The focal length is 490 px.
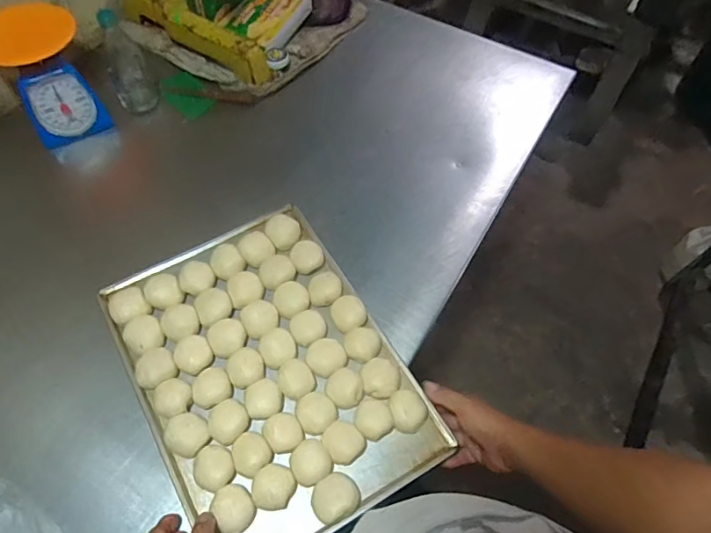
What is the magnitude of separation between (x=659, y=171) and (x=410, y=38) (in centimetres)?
142.3

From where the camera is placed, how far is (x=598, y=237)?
1.749m

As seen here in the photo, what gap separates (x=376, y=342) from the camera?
67.8 centimetres

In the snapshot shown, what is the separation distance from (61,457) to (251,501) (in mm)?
257

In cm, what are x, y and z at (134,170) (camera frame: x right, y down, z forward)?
(-44.2, -18.9, 97.2)

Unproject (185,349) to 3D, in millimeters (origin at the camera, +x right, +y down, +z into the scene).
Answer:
(-230, 114, 649)

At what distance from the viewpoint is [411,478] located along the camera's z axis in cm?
60.4

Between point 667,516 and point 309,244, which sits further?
point 309,244

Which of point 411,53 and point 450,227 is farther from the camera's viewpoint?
point 411,53

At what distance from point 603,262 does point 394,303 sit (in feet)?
4.131

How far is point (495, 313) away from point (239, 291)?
106.5 centimetres

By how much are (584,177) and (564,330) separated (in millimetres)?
683

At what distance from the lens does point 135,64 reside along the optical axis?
877 mm

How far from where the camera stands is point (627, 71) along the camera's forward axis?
1912 millimetres

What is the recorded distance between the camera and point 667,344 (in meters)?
1.389

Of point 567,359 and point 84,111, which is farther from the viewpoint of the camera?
point 567,359

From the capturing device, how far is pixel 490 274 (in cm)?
159.1

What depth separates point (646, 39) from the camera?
1.827m

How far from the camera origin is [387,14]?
1.105 metres

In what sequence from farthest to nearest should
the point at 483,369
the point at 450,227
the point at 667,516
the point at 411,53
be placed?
the point at 483,369 > the point at 411,53 > the point at 450,227 > the point at 667,516

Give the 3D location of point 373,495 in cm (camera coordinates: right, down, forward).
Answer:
(2.1, 28.6, 59.5)

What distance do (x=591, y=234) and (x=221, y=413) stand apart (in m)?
1.547

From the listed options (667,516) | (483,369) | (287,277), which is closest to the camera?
(667,516)
